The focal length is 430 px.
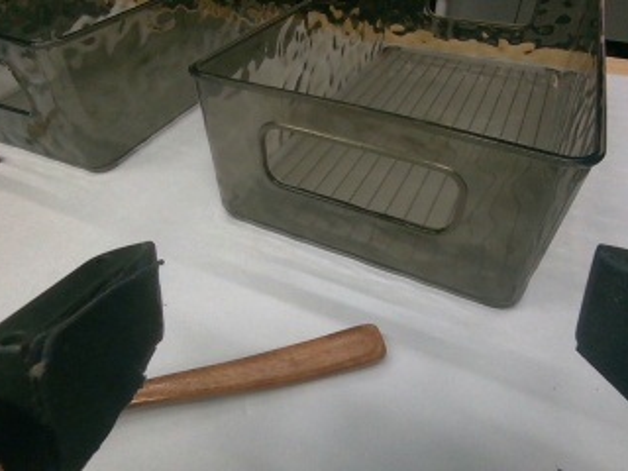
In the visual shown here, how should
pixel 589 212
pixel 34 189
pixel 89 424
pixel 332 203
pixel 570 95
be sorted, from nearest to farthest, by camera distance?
pixel 89 424
pixel 332 203
pixel 589 212
pixel 34 189
pixel 570 95

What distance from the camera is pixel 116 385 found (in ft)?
0.22

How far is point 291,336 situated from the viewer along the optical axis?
6.78 inches

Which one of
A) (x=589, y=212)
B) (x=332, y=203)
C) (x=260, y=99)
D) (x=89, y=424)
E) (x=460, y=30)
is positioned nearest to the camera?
(x=89, y=424)

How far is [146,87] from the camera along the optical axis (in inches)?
10.47

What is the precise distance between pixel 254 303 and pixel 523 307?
4.52 inches

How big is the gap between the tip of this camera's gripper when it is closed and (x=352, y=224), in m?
0.07

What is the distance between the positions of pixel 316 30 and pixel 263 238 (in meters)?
0.14

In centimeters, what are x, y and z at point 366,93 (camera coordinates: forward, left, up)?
(32.0, -3.9, 10.7)

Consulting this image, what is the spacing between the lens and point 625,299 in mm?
74

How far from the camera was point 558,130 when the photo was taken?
0.27 m

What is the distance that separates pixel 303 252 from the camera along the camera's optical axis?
20.6 centimetres

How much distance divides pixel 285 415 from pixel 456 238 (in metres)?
0.09

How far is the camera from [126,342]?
0.07 metres

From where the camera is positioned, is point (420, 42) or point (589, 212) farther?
point (420, 42)

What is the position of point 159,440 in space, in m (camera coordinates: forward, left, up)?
(0.145, 0.052, -0.070)

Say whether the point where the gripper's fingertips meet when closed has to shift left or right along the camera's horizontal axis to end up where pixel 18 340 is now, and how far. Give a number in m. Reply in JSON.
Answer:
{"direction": "left", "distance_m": 0.048}

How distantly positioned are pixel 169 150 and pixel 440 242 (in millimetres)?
186

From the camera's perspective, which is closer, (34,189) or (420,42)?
(34,189)

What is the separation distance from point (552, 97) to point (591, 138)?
0.20 m

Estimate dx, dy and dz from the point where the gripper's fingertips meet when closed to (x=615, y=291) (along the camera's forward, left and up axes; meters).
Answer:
(-0.036, -0.043, -0.004)

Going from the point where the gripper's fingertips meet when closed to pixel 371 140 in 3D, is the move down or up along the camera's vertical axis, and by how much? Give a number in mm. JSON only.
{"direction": "up", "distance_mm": 40}

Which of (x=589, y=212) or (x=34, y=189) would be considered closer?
(x=589, y=212)

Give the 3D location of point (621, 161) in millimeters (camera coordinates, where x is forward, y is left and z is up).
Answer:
(252, -186, 45)

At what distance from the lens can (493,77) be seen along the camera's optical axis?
13.09 inches

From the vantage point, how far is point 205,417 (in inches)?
5.91

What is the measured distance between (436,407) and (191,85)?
0.856 feet
